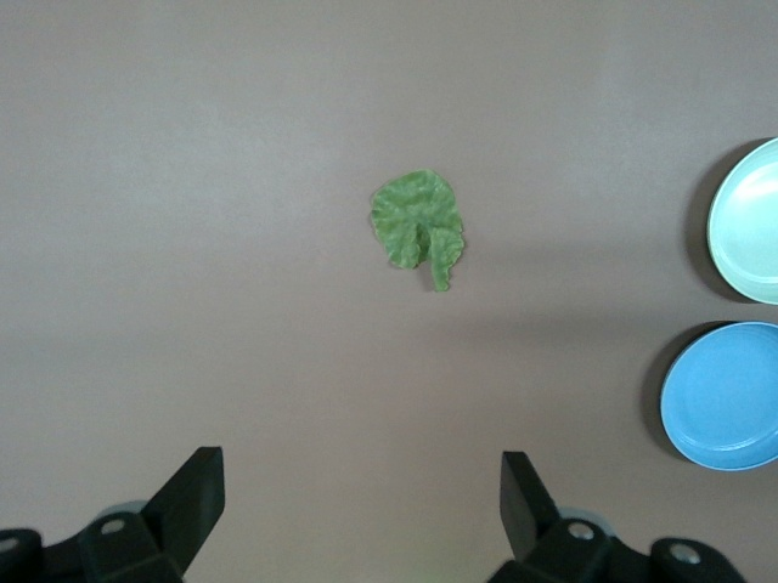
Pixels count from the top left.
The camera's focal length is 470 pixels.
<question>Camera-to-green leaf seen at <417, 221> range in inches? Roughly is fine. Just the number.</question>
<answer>22</answer>
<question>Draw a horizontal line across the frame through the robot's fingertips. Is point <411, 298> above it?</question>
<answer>yes</answer>
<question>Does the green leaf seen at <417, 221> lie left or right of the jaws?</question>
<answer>right</answer>
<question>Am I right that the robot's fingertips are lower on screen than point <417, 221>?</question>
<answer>yes</answer>
